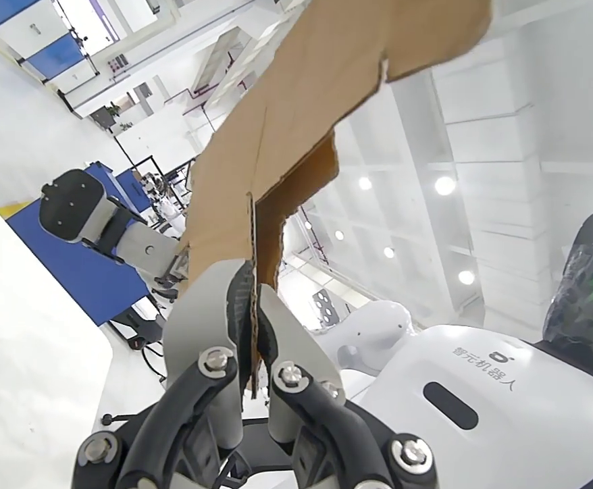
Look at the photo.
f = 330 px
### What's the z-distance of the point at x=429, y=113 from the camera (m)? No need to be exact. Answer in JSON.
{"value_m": 4.7}

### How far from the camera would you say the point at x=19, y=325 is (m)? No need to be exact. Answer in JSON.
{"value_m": 0.4}

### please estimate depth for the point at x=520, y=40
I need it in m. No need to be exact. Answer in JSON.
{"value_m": 3.4}

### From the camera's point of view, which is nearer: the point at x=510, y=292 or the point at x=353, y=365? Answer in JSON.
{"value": "point at x=353, y=365"}

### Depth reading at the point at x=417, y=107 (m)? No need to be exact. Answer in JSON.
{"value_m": 4.6}

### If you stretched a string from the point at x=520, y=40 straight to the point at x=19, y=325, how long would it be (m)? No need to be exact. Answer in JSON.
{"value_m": 4.4}

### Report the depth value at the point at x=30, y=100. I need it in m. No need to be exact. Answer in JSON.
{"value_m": 4.4}

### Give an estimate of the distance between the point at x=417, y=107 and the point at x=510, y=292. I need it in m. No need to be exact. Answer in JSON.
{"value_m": 2.8}

